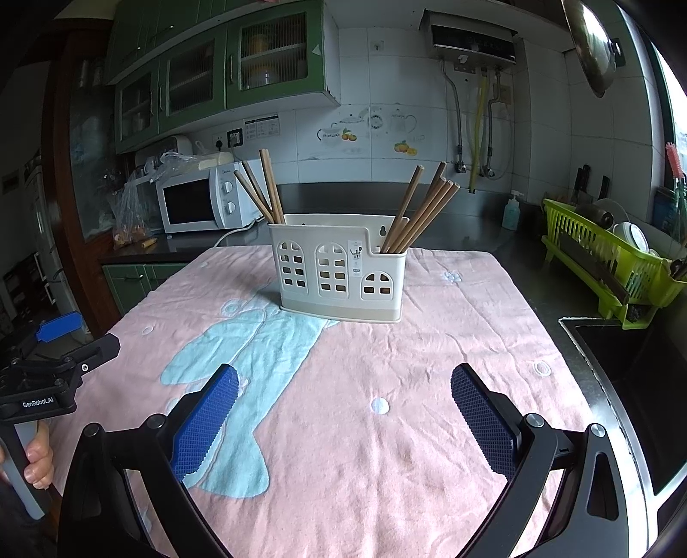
Which of the two, point (247, 500) or point (123, 244), is further from the camera? Tell me briefly.
=> The more distant is point (123, 244).
If you stretched a string from point (372, 98) straight to point (247, 500), how long would it be? Tell me briefly.
=> Roughly 126.4 centimeters in a straight line.
Who's closer to the camera, point (226, 452) or point (265, 304)? Tell me briefly.
=> The nearer one is point (226, 452).
How far away from the viewer does point (333, 121) sit? Tell me briefly.
=> 97.9 centimeters, roughly.
